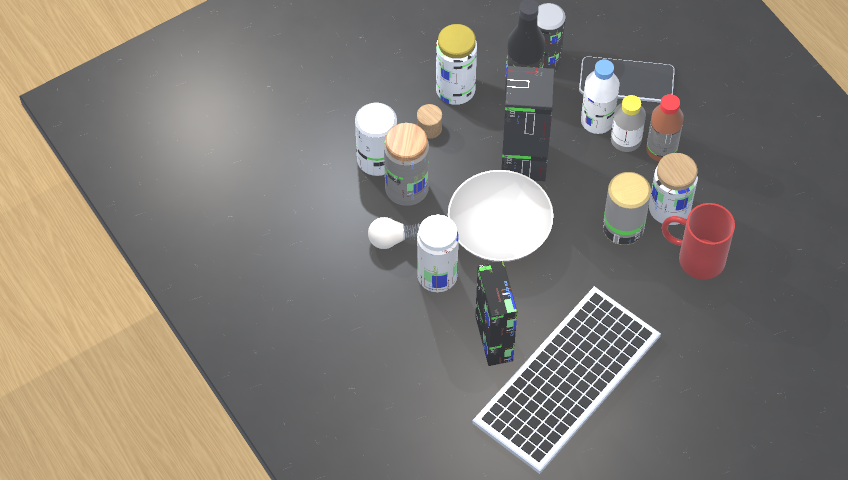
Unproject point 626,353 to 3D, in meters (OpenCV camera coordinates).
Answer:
(0.310, 0.174, 3.203)

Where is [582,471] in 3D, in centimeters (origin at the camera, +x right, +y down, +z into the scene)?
(23.7, 34.6, 312.2)

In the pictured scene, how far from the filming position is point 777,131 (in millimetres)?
3425

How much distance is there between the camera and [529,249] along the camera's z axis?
3287 mm

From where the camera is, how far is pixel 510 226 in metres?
3.329

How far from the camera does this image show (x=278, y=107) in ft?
11.309

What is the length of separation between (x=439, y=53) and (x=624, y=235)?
0.416 m

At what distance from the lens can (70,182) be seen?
420.1cm

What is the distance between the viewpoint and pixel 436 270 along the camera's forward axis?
320.7cm

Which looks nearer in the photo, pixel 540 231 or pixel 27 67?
pixel 540 231

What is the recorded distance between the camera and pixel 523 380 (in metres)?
3.179

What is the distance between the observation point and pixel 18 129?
13.989ft

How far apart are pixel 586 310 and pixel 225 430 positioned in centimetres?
96.3

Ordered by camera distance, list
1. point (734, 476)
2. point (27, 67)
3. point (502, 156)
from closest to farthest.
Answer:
point (734, 476) → point (502, 156) → point (27, 67)

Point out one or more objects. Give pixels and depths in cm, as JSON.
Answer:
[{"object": "jar", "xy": [673, 187], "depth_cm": 323.5}, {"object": "phone", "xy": [635, 78], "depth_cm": 346.7}]

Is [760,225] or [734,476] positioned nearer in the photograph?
[734,476]

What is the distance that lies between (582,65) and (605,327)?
19.56 inches

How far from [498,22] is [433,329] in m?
0.596
